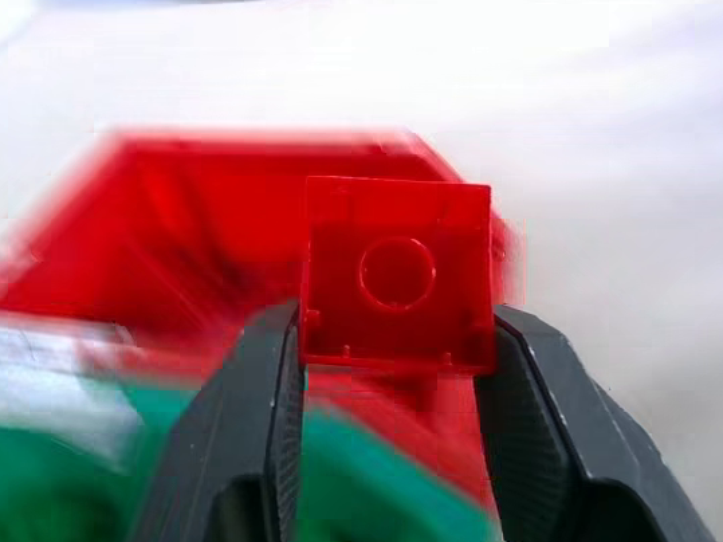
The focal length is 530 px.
<question>Estimate the true distance between the surface at x=157, y=409 and the red block at x=399, y=277. (in inches) Spell it out.</question>
<answer>three inches</answer>
<question>distance from camera to the red block at x=399, y=277 (inches)? Spell it out.</question>
<answer>four inches</answer>
<question>Looking from the camera, how much further away is the surface at x=91, y=423 than the surface at x=470, y=219 (inches)? Spell it out.</question>
<answer>two inches</answer>
<question>checking depth order, the surface at x=427, y=275 or the surface at x=157, y=409 nearer the camera?</question>
<answer>the surface at x=427, y=275</answer>
<question>So how far is the surface at x=470, y=219 from the surface at x=145, y=196 (inches)? Spell it out.</question>
<answer>seven inches</answer>
<question>What distance is the surface at x=407, y=264 from the camera at (inches)? Spell it out.</question>
<answer>four inches</answer>
<question>If you measured straight from the surface at x=407, y=264 to the surface at x=226, y=443 with a ruler, what would you get (inches)? Spell it out.</question>
<answer>two inches</answer>
<question>How far apart, point to point, are the surface at x=91, y=423 and the surface at x=427, y=275 (inches)? Spell it out.</question>
<answer>four inches</answer>
